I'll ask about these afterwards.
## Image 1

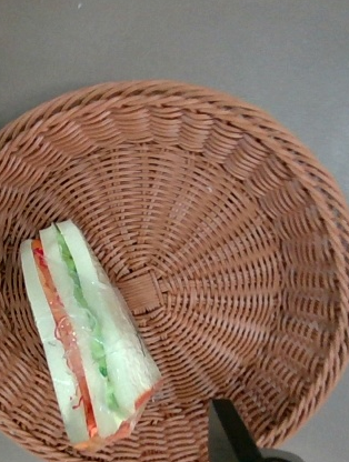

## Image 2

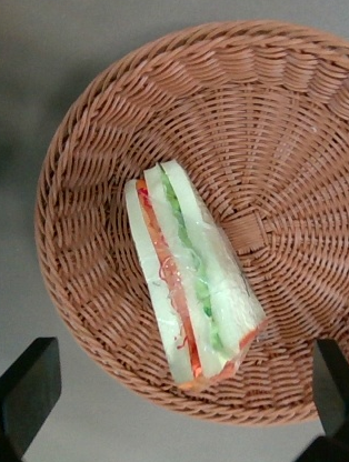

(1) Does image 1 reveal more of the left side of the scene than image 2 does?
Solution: no
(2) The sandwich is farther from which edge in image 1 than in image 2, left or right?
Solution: right
